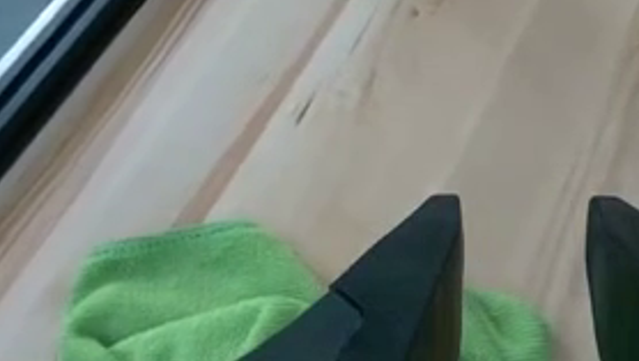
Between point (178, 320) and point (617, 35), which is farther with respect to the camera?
point (617, 35)

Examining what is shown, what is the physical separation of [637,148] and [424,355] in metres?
0.28

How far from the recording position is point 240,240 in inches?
12.68

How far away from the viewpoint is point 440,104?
34.2 centimetres

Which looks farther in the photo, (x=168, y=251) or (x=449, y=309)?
(x=168, y=251)

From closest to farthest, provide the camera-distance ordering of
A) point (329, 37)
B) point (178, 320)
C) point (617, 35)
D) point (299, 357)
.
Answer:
point (299, 357) → point (178, 320) → point (617, 35) → point (329, 37)

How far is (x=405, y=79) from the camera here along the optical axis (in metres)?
0.35

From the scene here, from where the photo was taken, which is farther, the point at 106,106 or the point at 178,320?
the point at 106,106

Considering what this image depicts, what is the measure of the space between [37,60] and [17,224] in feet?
0.26

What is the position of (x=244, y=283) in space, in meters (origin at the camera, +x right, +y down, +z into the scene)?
(-0.028, 0.040, 0.313)

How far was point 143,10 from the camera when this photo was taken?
39.6 cm

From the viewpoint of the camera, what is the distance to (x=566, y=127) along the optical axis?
1.064 ft

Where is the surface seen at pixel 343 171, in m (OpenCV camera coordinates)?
(0.012, -0.004, 0.337)

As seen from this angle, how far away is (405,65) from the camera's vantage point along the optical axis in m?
0.35

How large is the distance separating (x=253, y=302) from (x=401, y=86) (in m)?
0.12

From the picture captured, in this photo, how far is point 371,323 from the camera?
0.227 feet

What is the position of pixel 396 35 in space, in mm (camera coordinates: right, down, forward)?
(38, -71, 362)

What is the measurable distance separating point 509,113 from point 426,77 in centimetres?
4.4

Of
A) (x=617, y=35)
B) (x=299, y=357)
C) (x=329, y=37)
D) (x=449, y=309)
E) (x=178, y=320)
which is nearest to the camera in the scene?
(x=299, y=357)

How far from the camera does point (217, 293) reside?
31.3 cm

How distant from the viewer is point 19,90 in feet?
1.23

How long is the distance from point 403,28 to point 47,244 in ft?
0.61

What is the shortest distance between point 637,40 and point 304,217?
7.01 inches
